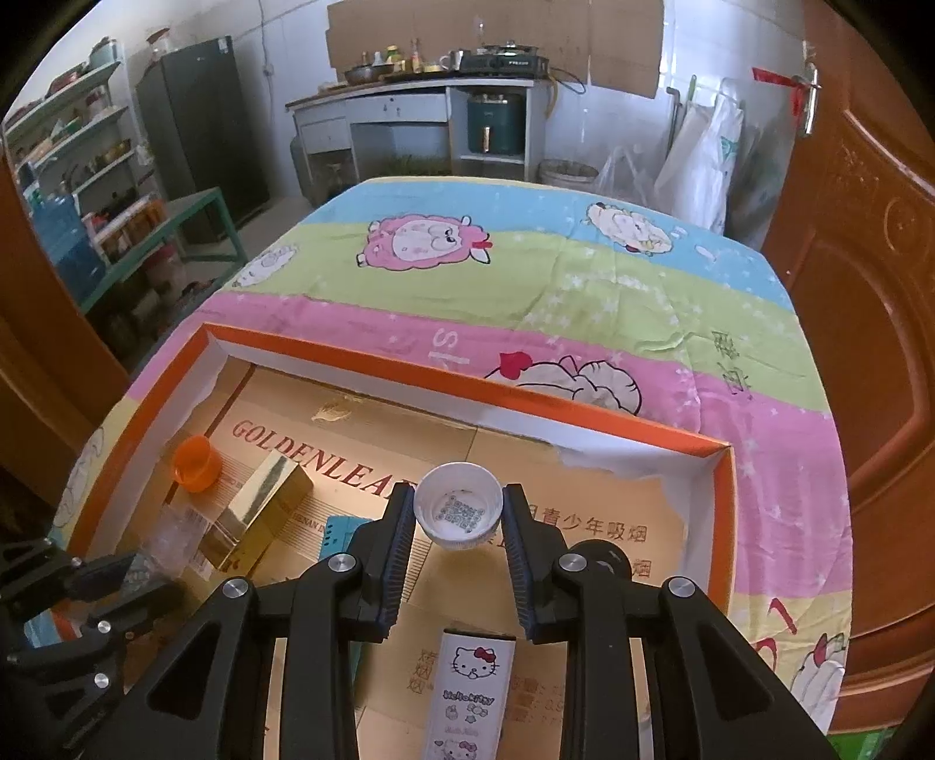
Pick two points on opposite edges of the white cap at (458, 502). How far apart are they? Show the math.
True size ~ 3.0 cm
Opposite edges: (458, 462), (458, 549)
Apparent size = 549 - 462 = 87 px
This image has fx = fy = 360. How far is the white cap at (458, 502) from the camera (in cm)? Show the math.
Depth = focal length * true size / apparent size = 360 * 3.0 / 87 = 12.4 cm
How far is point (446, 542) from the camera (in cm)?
11.3
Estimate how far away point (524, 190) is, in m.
0.35
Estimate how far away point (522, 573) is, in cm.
7.8
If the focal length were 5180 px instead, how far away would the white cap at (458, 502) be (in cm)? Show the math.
Depth = focal length * true size / apparent size = 5180 * 3.0 / 87 = 178.6 cm
